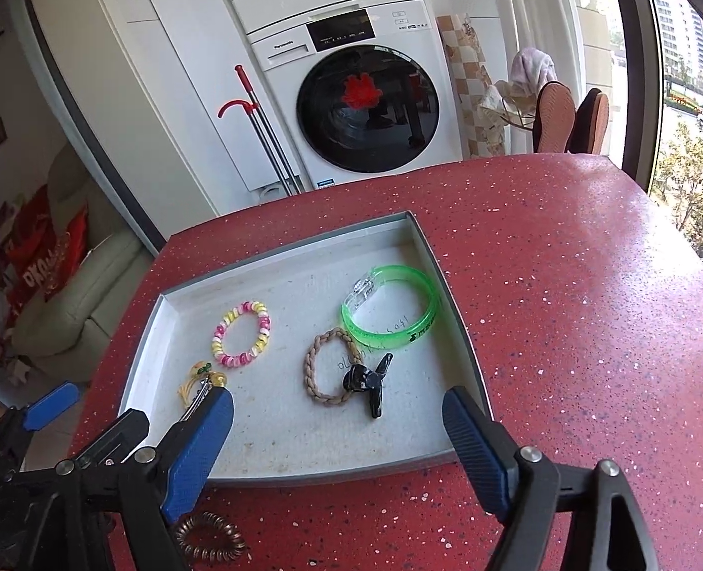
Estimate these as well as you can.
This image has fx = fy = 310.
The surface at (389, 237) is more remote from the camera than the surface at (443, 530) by 6.4 inches.
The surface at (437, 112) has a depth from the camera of 37.5 inches.
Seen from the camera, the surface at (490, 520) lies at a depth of 4.9 inches.
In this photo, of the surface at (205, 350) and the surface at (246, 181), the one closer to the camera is the surface at (205, 350).
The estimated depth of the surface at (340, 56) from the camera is 32.0 inches.
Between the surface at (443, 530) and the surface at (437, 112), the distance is 45.0 inches.
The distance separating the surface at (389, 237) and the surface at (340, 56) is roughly 34.6 inches.
